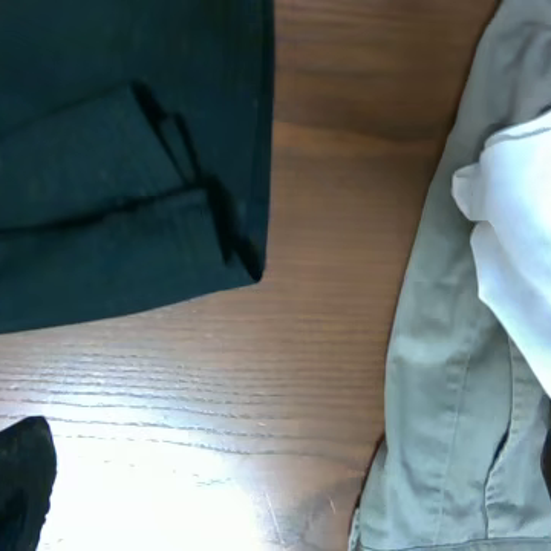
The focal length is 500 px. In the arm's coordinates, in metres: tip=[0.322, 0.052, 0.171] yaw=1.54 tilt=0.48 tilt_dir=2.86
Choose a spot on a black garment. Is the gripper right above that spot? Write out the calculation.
Black garment: pixel (42, 130)
Spot straight below the gripper: (252, 348)
Gap right in the image ≈ -0.113 m
Gap up in the image ≈ 0.116 m
Image right, in the arm's axes = (cos(yaw), sin(yaw)) = (cos(1.54), sin(1.54)) = (0.031, 1.000)
Image up, in the arm's axes = (-sin(yaw), cos(yaw)) = (-1.000, 0.031)
Move = gap right × image right + gap up × image up = -0.113 × (0.031, 1.000) + 0.116 × (-1.000, 0.031) = (-0.120, -0.109) m
Goal = tip + move = (0.322, 0.052) + (-0.120, -0.109) = (0.202, -0.057) m
Length of the move = √((-0.120)² + (-0.109)²) = 0.162 m
Lined up (within 0.02 m)? 0.162 ≥ 0.02, so no
